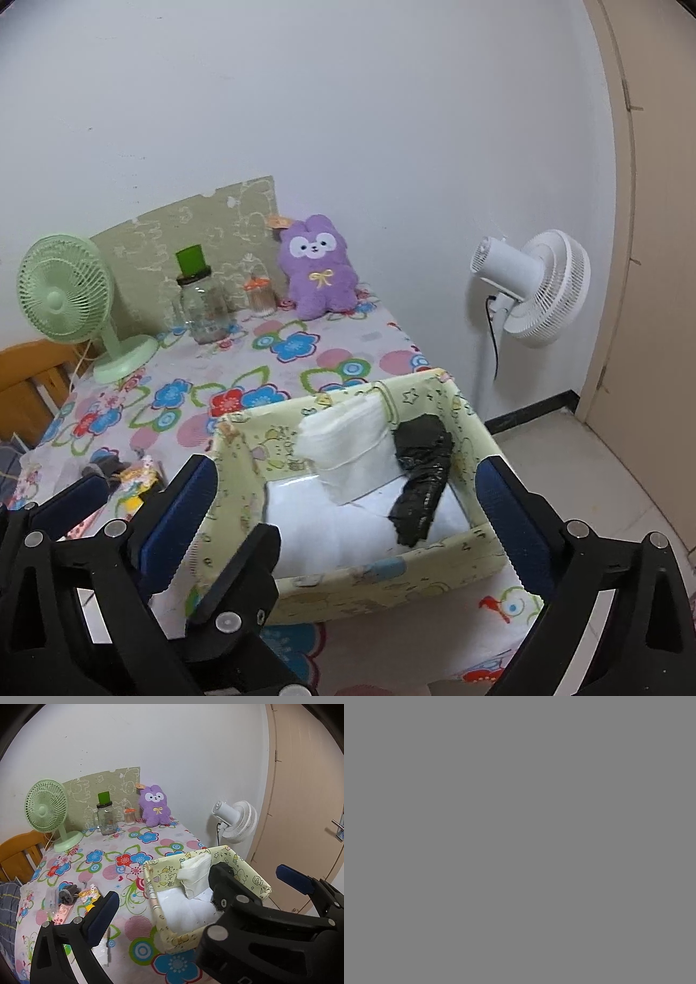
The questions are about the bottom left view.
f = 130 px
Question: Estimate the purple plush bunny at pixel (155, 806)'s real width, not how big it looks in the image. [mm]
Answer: approximately 123 millimetres

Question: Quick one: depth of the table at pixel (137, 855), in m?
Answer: approximately 0.424 metres

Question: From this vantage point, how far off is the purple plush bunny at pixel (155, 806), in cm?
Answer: approximately 57.4 centimetres

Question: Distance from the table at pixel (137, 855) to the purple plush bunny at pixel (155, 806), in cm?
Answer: approximately 26.9 centimetres

